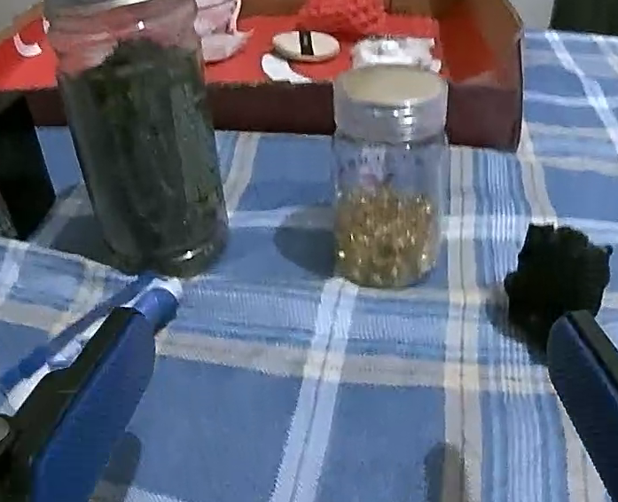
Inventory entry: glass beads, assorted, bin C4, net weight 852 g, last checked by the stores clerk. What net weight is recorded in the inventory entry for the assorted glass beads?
The recorded net weight is 852 g.
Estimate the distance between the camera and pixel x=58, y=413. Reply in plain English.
The range from the camera to pixel x=58, y=413 is 3.1 in.
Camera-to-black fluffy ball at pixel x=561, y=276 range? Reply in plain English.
From the viewpoint of this photo, the black fluffy ball at pixel x=561, y=276 is 6.6 in away.
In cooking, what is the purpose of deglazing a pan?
To loosen browned residue for a sauce.
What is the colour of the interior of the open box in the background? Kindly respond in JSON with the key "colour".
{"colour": "red"}
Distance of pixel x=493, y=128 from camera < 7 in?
no
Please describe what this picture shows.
Two transparent jars, one with dark contents and one with golden contents, stand on a checked cloth near a black fuzzy object, with an open box of assorted items behind them and gripper fingers in the foreground.
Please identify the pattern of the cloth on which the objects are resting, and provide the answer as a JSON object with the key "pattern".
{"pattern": "plaid"}
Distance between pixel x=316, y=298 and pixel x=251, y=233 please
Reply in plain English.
From pixel x=316, y=298 to pixel x=251, y=233 it is 2.2 in.
